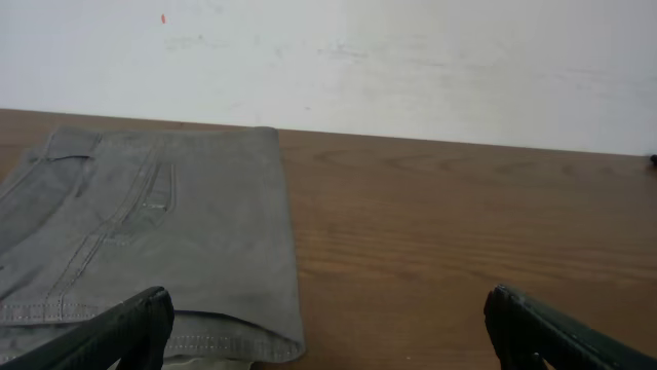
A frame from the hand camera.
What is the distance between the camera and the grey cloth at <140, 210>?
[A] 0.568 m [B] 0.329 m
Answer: [B] 0.329 m
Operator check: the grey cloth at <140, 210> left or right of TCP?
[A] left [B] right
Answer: [A] left
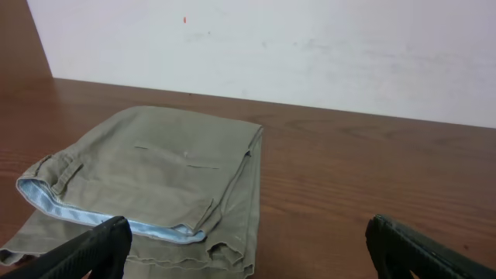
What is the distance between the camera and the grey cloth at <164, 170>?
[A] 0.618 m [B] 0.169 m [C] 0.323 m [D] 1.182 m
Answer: [C] 0.323 m
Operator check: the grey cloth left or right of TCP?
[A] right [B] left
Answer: [B] left
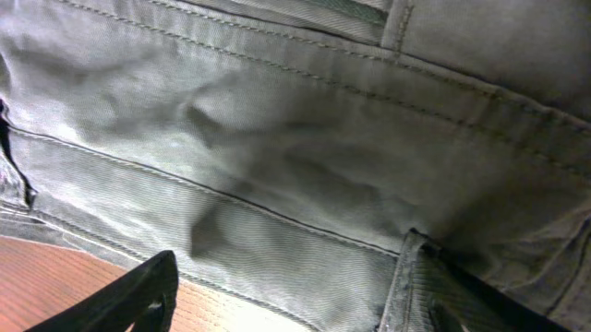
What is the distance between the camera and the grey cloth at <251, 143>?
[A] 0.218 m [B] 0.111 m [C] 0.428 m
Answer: [B] 0.111 m
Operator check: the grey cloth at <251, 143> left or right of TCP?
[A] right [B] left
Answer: [B] left
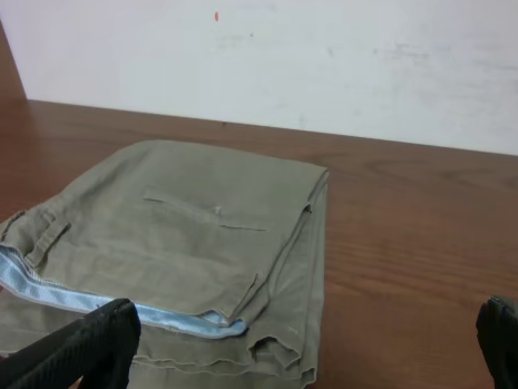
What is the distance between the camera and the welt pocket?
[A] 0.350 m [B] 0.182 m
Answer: [A] 0.350 m
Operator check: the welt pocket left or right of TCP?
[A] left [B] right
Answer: [A] left
